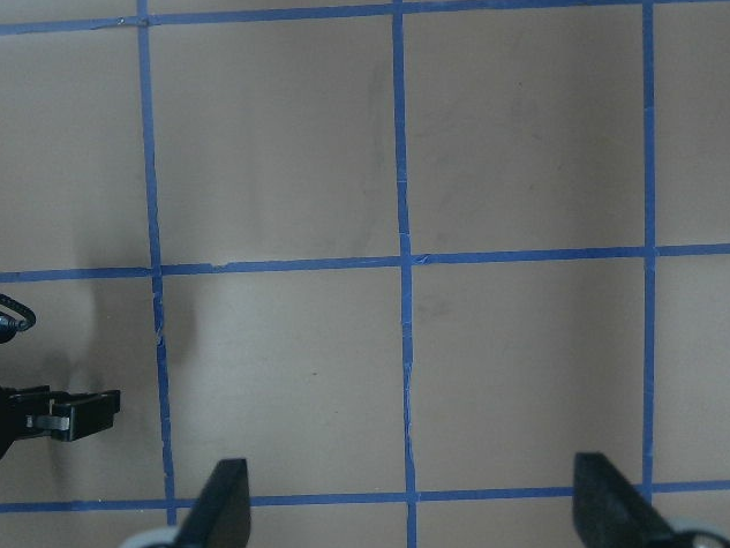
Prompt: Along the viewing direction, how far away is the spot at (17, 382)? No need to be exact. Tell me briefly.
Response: 54cm from the camera.

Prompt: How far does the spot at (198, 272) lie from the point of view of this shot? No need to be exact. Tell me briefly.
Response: 53cm or so.

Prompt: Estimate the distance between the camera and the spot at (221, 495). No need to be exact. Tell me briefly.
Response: About 12cm from the camera.

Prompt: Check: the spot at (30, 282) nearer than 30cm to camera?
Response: No.

